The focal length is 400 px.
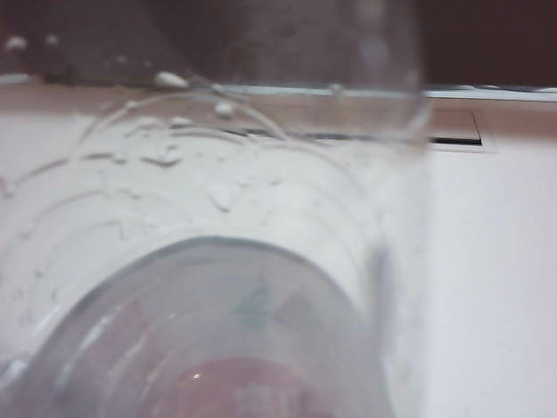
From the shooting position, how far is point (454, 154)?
1.405 ft

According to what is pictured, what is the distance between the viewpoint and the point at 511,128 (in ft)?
1.54

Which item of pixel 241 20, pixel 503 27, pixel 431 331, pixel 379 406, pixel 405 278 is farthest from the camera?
pixel 241 20

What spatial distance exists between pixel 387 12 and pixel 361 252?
322 mm

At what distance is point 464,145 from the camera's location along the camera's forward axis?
0.44m

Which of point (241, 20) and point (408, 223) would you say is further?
point (241, 20)

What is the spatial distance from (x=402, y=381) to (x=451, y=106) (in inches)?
16.17

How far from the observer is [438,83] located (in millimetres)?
527

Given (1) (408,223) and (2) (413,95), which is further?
(2) (413,95)

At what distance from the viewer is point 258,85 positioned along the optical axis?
600 millimetres

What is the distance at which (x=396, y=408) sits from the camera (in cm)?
21.5

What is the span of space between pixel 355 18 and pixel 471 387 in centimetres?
43.4

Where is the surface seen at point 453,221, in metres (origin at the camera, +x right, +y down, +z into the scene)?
(0.146, 0.010, 0.338)

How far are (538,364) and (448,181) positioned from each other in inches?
7.75

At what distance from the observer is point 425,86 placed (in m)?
0.53

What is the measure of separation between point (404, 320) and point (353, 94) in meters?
0.38

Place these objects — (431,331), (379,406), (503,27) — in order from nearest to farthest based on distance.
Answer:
(379,406)
(431,331)
(503,27)

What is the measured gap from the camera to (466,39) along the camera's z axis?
0.48 metres

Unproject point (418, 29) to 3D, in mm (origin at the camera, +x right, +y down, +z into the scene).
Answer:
(169, -216, 490)

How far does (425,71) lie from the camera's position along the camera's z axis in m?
0.52

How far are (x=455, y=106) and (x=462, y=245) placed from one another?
0.28 meters

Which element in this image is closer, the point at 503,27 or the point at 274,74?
the point at 503,27

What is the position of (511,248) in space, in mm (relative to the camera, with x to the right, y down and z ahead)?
(177, 30, 307)
